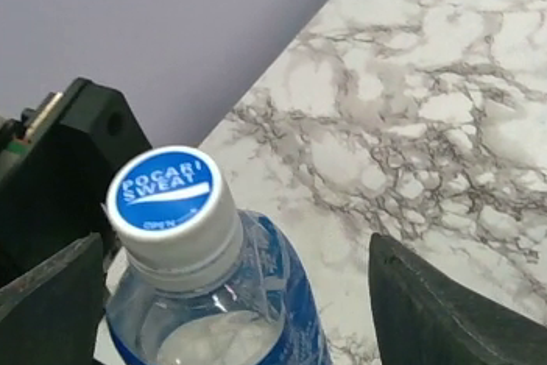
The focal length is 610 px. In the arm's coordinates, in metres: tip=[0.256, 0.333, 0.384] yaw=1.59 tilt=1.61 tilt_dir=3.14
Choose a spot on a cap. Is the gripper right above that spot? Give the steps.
Cap: at (170, 206)
Where the gripper would land: (233, 251)
Error right in the picture ≈ -0.006 m
Error up in the picture ≈ 0.003 m
Picture right, in the arm's axes = (cos(yaw), sin(yaw)) = (cos(1.59), sin(1.59)) = (-0.019, 1.000)
Picture up, in the arm's axes = (-sin(yaw), cos(yaw)) = (-1.000, -0.019)
Move = error right × picture right + error up × picture up = -0.006 × (-0.019, 1.000) + 0.003 × (-1.000, -0.019) = (-0.003, -0.006) m
New position = tip + move = (0.256, 0.333) + (-0.003, -0.006) = (0.253, 0.327) m
Distance to move = √((-0.003)² + (-0.006)²) = 0.007 m
Lined up (within 0.02 m)? 0.007 < 0.02, so yes
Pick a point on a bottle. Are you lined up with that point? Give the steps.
Bottle: at (212, 315)
Where the gripper would land: (233, 251)
Error right in the picture ≈ -0.016 m
Error up in the picture ≈ -0.004 m
Picture right, in the arm's axes = (cos(yaw), sin(yaw)) = (cos(1.59), sin(1.59)) = (-0.019, 1.000)
Picture up, in the arm's axes = (-sin(yaw), cos(yaw)) = (-1.000, -0.019)
Move = error right × picture right + error up × picture up = -0.016 × (-0.019, 1.000) + (-0.004) × (-1.000, -0.019) = (0.004, -0.016) m
New position = tip + move = (0.256, 0.333) + (0.004, -0.016) = (0.260, 0.317) m
Distance to move = √(0.004² + (-0.016)²) = 0.016 m
Lined up (within 0.02 m)? 0.016 < 0.02, so yes
